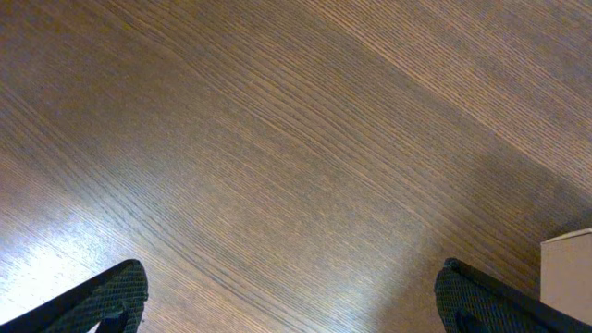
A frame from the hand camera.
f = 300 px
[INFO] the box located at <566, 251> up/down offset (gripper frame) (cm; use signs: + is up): -9
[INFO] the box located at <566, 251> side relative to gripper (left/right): right
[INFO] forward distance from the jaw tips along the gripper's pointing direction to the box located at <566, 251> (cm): 11
